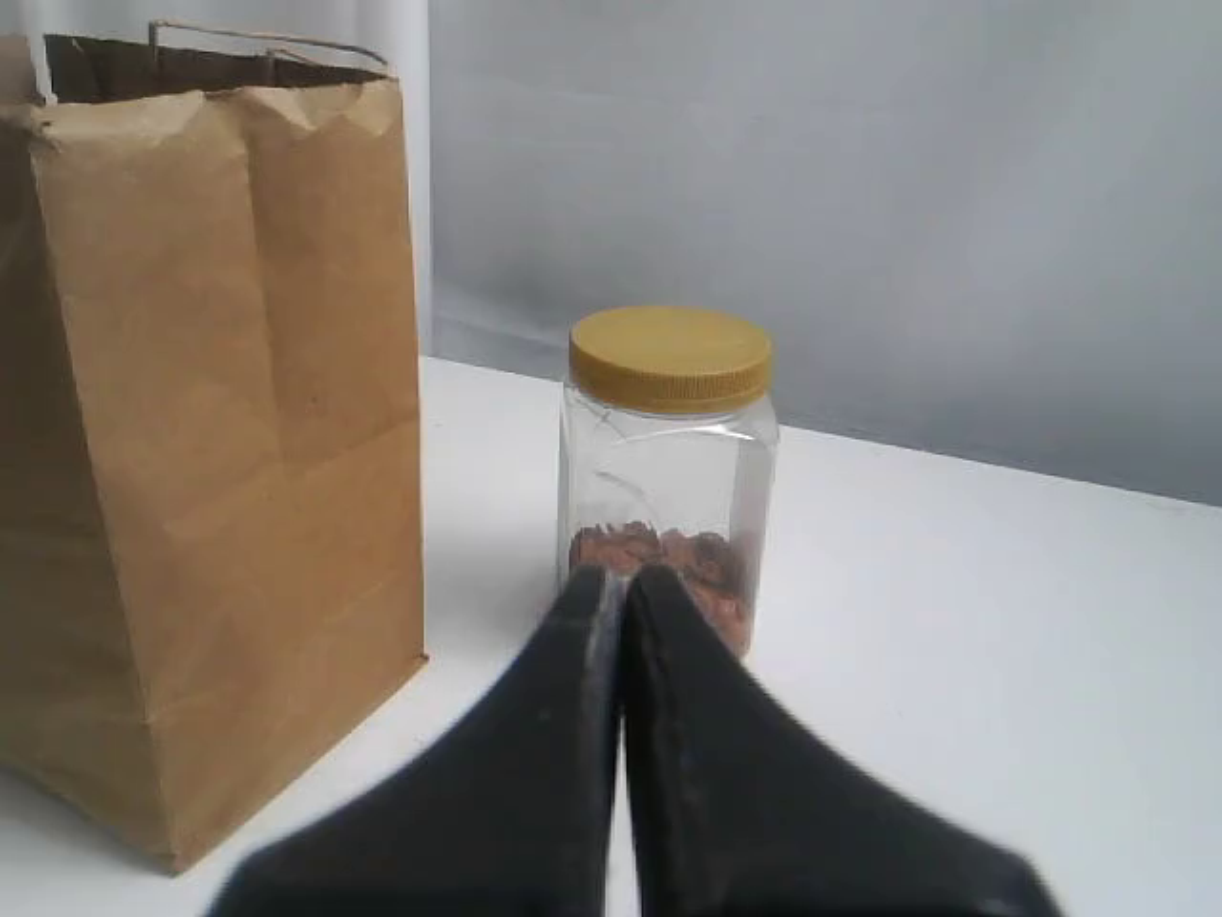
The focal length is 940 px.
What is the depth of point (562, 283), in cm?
94.1
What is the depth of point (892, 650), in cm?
48.7
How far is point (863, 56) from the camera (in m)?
0.734
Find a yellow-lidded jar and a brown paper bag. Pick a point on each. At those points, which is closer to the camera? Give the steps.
Yellow-lidded jar: pixel (667, 478), depth ≈ 41.2 cm
Brown paper bag: pixel (210, 442), depth ≈ 31.0 cm
Depths: 31.0 < 41.2
Closer to the camera: brown paper bag
